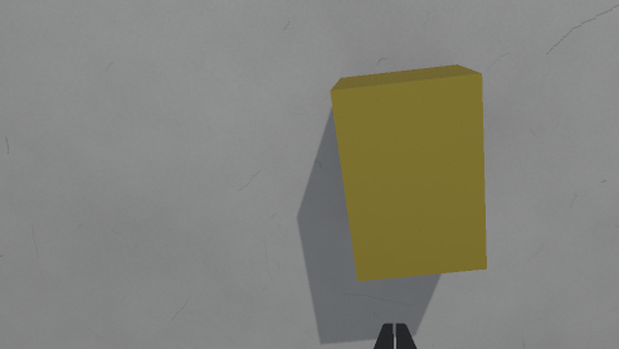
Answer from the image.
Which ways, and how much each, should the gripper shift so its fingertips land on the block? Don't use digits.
right by zero centimetres, up by five centimetres and back by one centimetre
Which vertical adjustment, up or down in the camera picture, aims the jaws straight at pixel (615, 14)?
up
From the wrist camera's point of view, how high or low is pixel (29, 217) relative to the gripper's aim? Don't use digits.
up by three centimetres
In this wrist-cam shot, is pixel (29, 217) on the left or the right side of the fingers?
left
